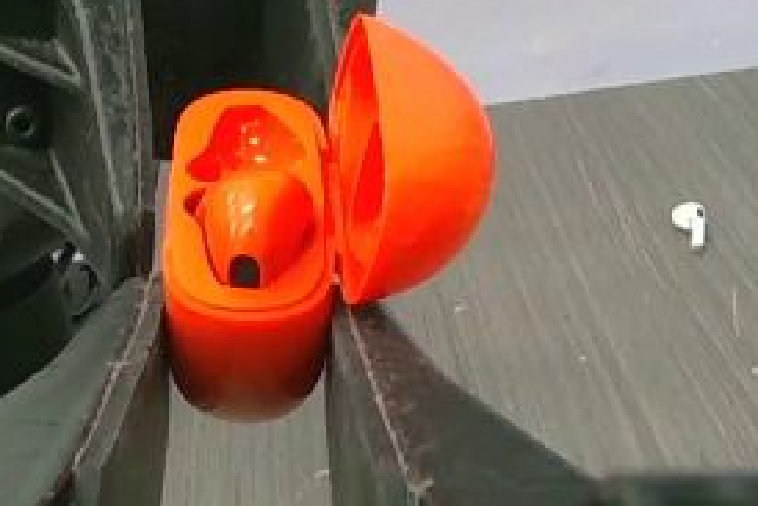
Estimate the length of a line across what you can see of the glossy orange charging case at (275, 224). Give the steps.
Physical size ~ 4.5 cm
Opposite edges: (167, 327), (446, 63)
Size in the image = sqrt((446 - 167)**2 + (327 - 63)**2) = 384 px
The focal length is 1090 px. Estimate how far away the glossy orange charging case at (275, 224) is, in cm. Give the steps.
Distance from the camera = focal length * physical size / size in the image = 1090 * 4.5 / 384 = 12.8 cm
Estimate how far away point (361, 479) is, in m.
0.09
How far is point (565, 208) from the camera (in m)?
0.60
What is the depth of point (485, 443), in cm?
8.8
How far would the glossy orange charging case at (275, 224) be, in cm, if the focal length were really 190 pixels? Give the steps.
Distance from the camera = focal length * physical size / size in the image = 190 * 4.5 / 384 = 2.2 cm
